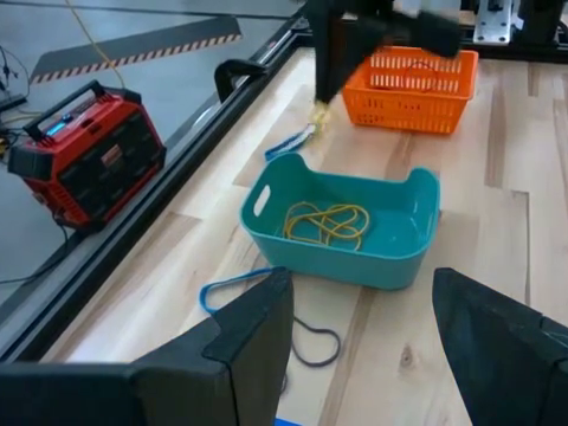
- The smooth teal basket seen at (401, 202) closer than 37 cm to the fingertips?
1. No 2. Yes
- 2
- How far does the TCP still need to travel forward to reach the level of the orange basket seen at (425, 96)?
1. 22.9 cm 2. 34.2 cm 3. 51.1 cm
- 2
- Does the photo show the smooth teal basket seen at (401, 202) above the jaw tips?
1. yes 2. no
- 1
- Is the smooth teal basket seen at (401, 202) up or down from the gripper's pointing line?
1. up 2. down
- 2
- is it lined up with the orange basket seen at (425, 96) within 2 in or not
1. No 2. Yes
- 1
